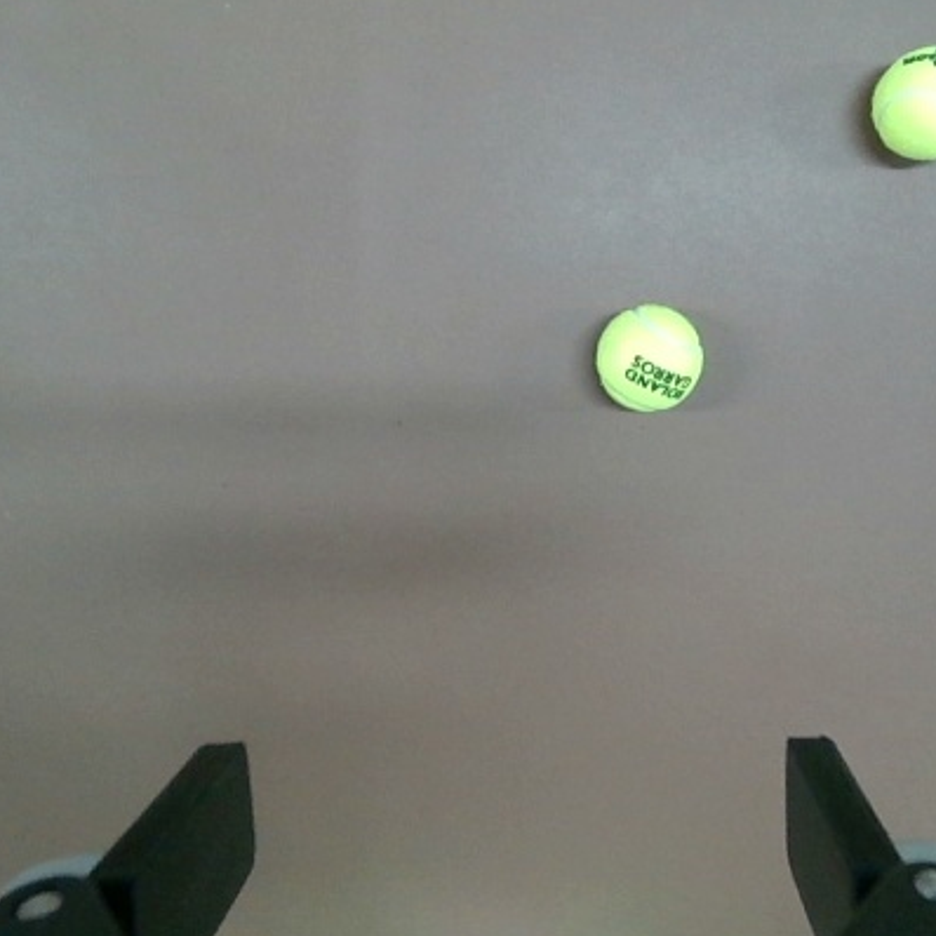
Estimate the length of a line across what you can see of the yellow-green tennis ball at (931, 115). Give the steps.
True span ≈ 6.8 cm
Endpoints: (931, 45), (931, 158)
Apparent span = 158 - 45 = 113 px
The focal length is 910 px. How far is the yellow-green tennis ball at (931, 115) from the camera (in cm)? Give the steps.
Depth = focal length · true span / apparent span = 910 · 6.8 / 113 = 54.8 cm
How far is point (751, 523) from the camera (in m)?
0.65
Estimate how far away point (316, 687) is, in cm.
66.3
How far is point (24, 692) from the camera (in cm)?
66.1
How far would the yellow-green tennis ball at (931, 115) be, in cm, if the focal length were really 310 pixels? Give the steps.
Depth = focal length · true span / apparent span = 310 · 6.8 / 113 = 18.7 cm
